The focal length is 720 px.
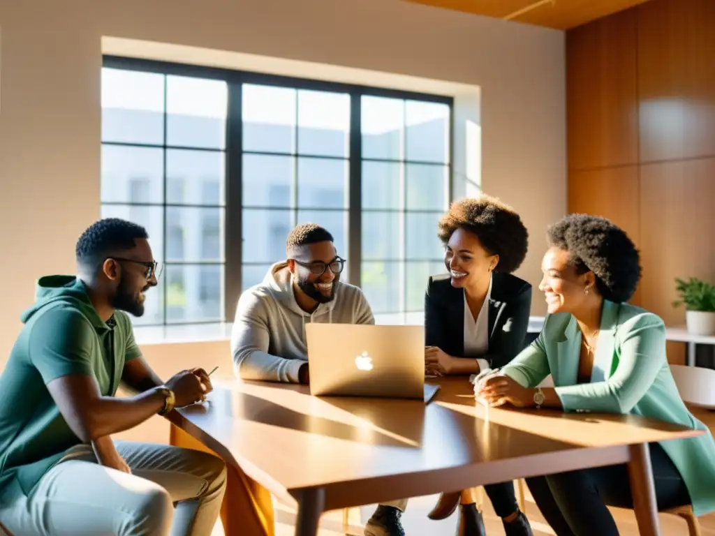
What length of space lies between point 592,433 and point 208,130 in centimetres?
347

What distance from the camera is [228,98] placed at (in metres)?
4.63

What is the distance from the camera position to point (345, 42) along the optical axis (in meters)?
4.76

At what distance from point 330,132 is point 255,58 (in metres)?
0.76

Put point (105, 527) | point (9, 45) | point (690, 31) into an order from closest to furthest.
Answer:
1. point (105, 527)
2. point (9, 45)
3. point (690, 31)

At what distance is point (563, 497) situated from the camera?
6.41 ft

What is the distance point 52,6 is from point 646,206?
13.2ft

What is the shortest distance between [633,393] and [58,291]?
5.17 ft

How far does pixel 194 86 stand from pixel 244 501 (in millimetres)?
3053

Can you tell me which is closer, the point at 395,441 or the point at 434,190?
the point at 395,441

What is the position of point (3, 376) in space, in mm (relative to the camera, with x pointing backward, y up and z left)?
(-1893, -286, 932)

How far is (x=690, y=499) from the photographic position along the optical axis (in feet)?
6.41

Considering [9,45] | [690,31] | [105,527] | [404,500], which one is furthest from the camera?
[690,31]

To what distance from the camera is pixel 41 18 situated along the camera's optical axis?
3.86 metres

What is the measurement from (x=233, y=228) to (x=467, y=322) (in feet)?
7.25

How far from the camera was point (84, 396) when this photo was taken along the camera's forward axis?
1.74 metres

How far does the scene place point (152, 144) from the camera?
4.41m

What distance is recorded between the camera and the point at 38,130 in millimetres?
3877

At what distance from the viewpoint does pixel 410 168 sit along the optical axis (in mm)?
5340

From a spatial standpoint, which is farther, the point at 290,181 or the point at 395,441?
the point at 290,181

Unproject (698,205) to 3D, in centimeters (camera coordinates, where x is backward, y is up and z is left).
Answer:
(-476, 41, -226)

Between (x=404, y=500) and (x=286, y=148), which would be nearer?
(x=404, y=500)

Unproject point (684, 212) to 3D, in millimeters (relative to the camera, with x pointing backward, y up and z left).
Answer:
(-4848, 375, -2209)
